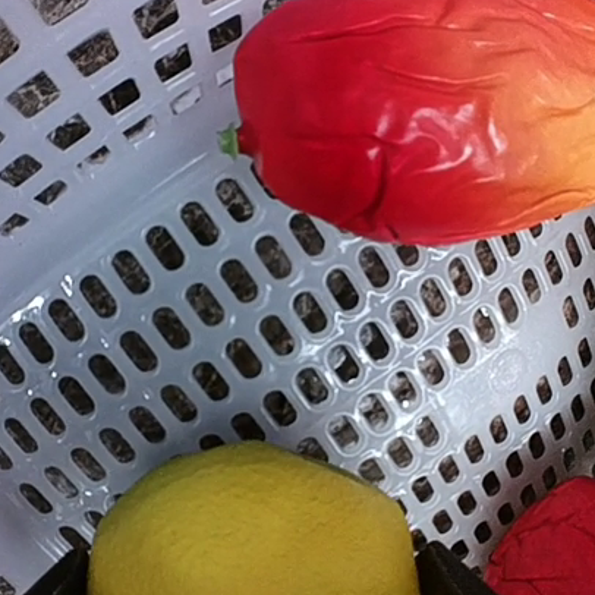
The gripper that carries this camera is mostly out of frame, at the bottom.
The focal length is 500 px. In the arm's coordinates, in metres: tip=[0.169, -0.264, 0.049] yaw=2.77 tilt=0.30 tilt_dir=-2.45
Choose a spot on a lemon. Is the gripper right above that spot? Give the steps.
Lemon: pixel (246, 548)
Where the gripper would land: (238, 499)
Error right in the picture ≈ -0.004 m
Error up in the picture ≈ 0.019 m (measured parallel to the ground, though from here the point appears below the landing spot)
Picture right, in the arm's axes = (cos(yaw), sin(yaw)) = (cos(2.77), sin(2.77)) = (-0.932, 0.363)
Picture up, in the arm's axes = (-sin(yaw), cos(yaw)) = (-0.363, -0.932)
Move = error right × picture right + error up × picture up = -0.004 × (-0.932, 0.363) + 0.019 × (-0.363, -0.932) = (-0.003, -0.019) m
Target = tip + move = (0.169, -0.264) + (-0.003, -0.019) = (0.166, -0.283) m
Distance to move = √((-0.003)² + (-0.019)²) = 0.019 m
Lined up (within 0.02 m)? 0.019 < 0.02, so yes
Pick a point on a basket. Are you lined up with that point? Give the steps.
Basket: pixel (54, 299)
Where the gripper would land: (238, 499)
Error right in the picture ≈ -0.041 m
Error up in the picture ≈ 0.054 m
Picture right, in the arm's axes = (cos(yaw), sin(yaw)) = (cos(2.77), sin(2.77)) = (-0.932, 0.363)
Picture up, in the arm's axes = (-sin(yaw), cos(yaw)) = (-0.363, -0.932)
Move = error right × picture right + error up × picture up = -0.041 × (-0.932, 0.363) + 0.054 × (-0.363, -0.932) = (0.019, -0.065) m
Target = tip + move = (0.169, -0.264) + (0.019, -0.065) = (0.188, -0.329) m
Distance to move = √(0.019² + (-0.065)²) = 0.068 m
Lined up (within 0.02 m)? 0.068 ≥ 0.02, so no
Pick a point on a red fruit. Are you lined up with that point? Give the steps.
Red fruit: pixel (591, 566)
Where the gripper would land: (238, 499)
Error right in the picture ≈ 0.093 m
Error up in the picture ≈ -0.022 m
Picture right, in the arm's axes = (cos(yaw), sin(yaw)) = (cos(2.77), sin(2.77)) = (-0.932, 0.363)
Picture up, in the arm's axes = (-sin(yaw), cos(yaw)) = (-0.363, -0.932)
Move = error right × picture right + error up × picture up = 0.093 × (-0.932, 0.363) + (-0.022) × (-0.363, -0.932) = (-0.079, 0.054) m
Target = tip + move = (0.169, -0.264) + (-0.079, 0.054) = (0.090, -0.210) m
Distance to move = √((-0.079)² + 0.054²) = 0.096 m
Lined up (within 0.02 m)? 0.096 ≥ 0.02, so no
